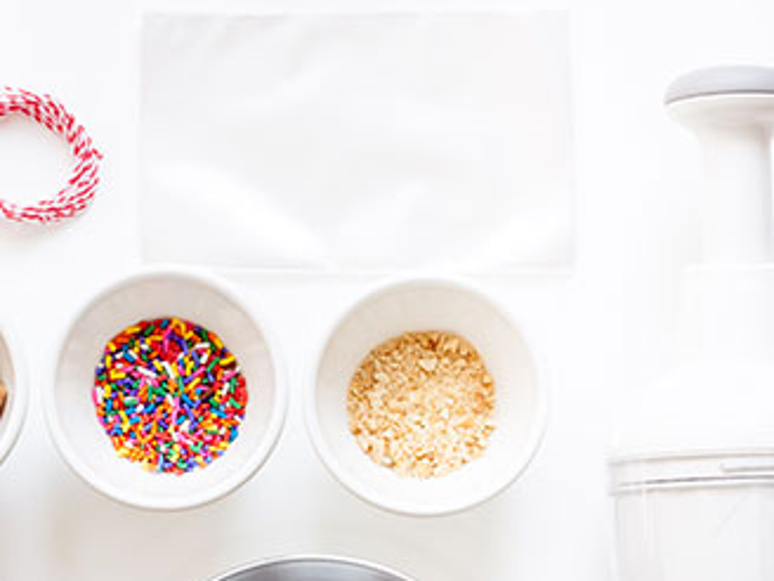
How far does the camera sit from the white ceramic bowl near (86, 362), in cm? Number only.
87.7

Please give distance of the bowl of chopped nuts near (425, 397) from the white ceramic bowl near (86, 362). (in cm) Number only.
12.6

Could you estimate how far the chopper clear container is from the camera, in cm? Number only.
83.3

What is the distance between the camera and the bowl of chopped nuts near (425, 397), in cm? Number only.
88.8

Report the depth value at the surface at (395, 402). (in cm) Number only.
88.7

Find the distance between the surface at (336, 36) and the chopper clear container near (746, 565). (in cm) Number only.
25.8

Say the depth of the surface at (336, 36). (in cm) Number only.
91.0

